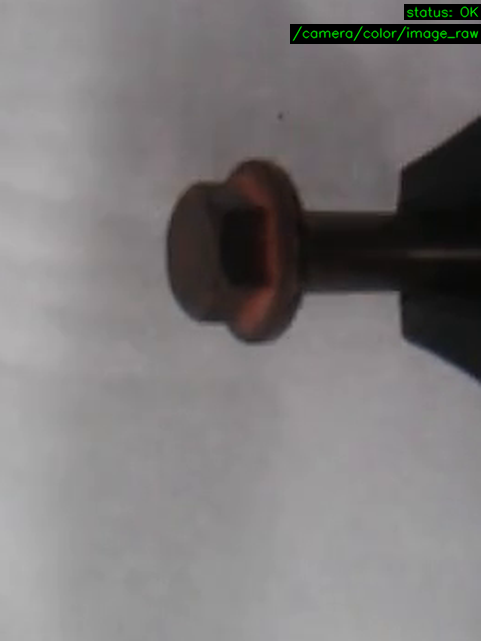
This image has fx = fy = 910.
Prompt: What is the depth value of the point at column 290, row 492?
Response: 13 cm

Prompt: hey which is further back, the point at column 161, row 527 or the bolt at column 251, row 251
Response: the point at column 161, row 527

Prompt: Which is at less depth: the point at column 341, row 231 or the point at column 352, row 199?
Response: the point at column 341, row 231

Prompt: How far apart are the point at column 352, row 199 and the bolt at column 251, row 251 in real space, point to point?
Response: 5 cm

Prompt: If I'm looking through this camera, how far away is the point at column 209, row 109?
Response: 14 cm

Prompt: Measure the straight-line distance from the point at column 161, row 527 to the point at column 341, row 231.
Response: 5 cm

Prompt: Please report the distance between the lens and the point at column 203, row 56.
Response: 14 cm

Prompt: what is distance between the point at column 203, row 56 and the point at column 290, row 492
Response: 7 cm

